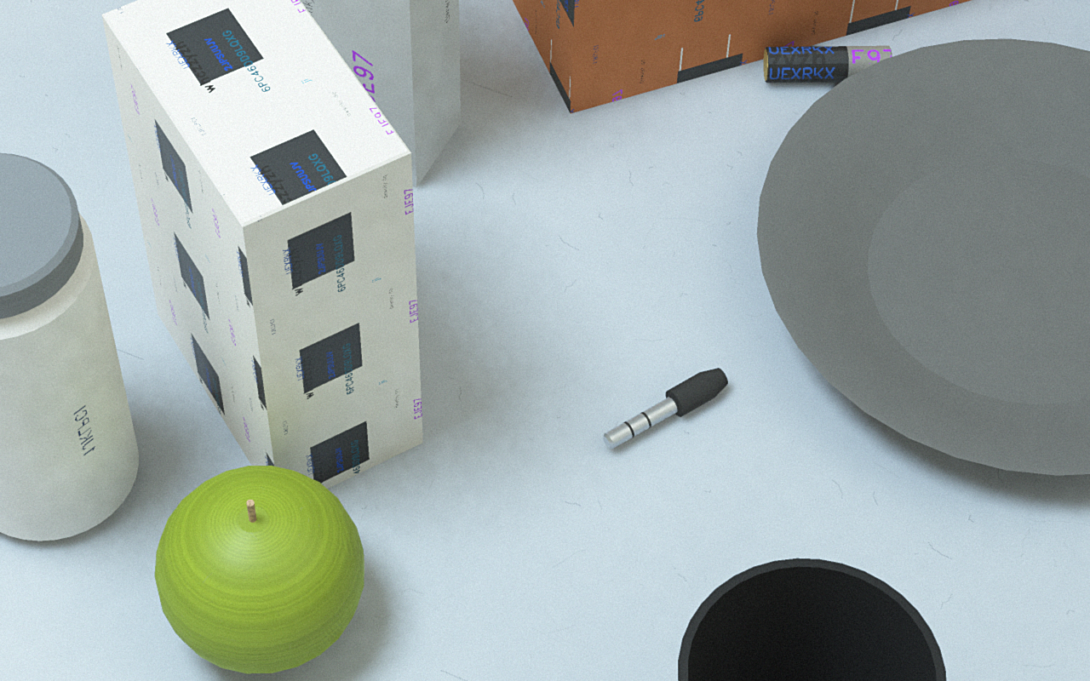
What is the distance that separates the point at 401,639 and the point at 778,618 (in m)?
0.14

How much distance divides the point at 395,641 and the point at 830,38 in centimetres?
32.4

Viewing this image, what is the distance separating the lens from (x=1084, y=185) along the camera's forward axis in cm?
95.6

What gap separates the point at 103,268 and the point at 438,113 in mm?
140

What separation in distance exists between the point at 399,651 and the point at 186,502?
0.09 metres

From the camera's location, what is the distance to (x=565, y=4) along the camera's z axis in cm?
93.7

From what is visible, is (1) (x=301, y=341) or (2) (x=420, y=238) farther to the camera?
(2) (x=420, y=238)

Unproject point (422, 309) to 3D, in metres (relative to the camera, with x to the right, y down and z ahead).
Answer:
(-0.046, -0.012, 0.921)

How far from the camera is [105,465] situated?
2.745ft

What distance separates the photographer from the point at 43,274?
0.75 metres

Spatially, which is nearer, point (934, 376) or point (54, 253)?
point (54, 253)

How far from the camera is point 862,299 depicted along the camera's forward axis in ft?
3.02

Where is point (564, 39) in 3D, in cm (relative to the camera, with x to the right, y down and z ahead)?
(0.7, -11.7, 95.3)

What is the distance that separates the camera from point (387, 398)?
33.48 inches

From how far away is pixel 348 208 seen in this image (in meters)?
0.76

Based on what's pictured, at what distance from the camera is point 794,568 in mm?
751

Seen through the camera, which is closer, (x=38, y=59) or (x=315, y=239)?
(x=315, y=239)

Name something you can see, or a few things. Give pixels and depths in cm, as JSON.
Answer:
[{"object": "plug", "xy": [671, 405], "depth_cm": 88.8}, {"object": "battery", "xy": [819, 62], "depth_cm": 97.8}]
